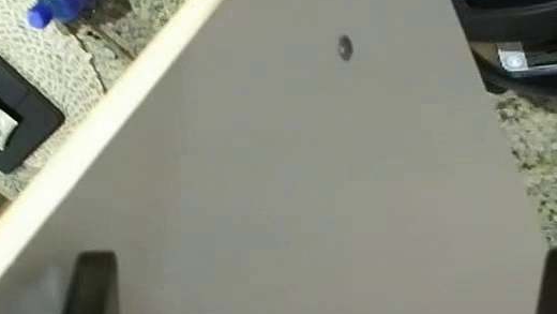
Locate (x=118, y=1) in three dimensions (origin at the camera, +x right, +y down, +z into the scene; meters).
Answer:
(-0.242, -0.233, 1.177)

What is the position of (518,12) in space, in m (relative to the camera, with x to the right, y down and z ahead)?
(0.193, -0.116, 0.676)

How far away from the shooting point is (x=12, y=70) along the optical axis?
3.956 ft

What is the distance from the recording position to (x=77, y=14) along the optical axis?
1.057m

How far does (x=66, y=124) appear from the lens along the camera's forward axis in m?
1.246

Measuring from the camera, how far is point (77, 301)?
129 mm

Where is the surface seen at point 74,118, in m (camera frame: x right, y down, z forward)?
(-0.327, -0.062, 1.232)

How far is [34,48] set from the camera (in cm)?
115.6

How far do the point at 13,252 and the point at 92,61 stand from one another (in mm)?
1033

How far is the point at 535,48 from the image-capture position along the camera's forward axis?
28.22 inches

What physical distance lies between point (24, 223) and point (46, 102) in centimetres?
112.7

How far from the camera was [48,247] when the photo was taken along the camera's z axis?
0.147m

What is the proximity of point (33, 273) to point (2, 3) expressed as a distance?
1.066 meters

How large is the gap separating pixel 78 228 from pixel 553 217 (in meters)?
1.105

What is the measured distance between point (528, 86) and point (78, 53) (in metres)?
0.645

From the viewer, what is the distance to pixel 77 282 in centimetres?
13.6

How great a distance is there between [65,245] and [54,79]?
109.0 centimetres

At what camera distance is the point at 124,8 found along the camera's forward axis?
3.887 feet
